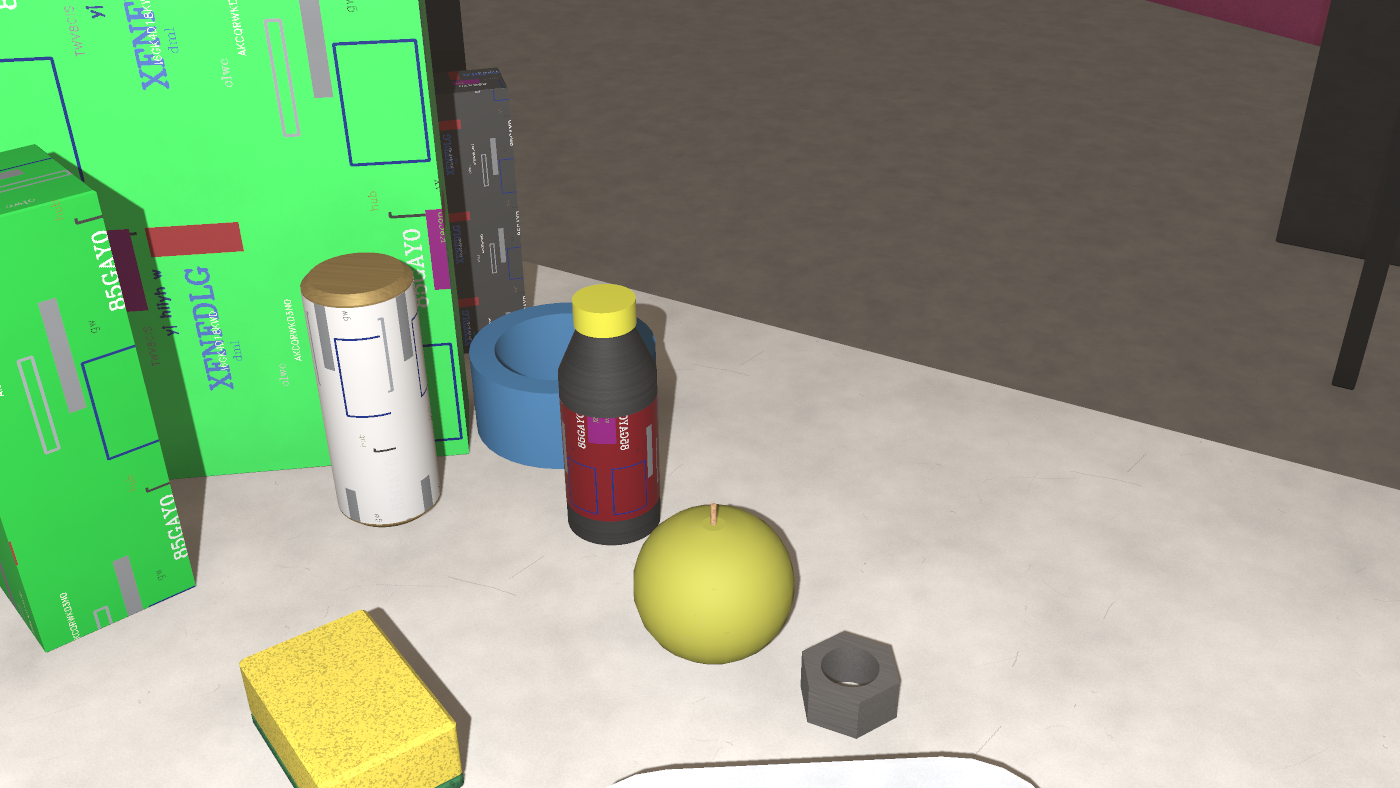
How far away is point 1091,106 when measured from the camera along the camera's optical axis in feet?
11.367

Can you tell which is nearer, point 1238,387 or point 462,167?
point 462,167

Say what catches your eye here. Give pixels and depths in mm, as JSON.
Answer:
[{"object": "sponge", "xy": [350, 711], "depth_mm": 545}, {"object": "can", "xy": [372, 387], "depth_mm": 659}]

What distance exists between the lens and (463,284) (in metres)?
0.835

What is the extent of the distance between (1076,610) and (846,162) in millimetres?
2593

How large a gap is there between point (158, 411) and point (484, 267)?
20.8cm

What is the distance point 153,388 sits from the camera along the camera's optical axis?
714mm

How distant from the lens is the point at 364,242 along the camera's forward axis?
69.0cm

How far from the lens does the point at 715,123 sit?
337.9 cm

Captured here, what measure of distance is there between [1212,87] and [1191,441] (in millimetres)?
3114

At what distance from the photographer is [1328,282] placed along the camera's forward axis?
8.614ft

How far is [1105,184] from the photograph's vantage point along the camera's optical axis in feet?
9.968

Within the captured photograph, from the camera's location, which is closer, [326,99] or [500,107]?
[326,99]

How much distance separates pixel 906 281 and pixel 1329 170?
84.8 cm

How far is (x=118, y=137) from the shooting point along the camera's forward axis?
2.116 ft

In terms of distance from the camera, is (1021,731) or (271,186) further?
(271,186)

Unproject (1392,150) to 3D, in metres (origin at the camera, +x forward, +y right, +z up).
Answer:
(2.588, 1.300, 0.457)

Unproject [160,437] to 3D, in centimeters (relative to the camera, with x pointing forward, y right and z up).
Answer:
(73.0, -28.6, -2.3)
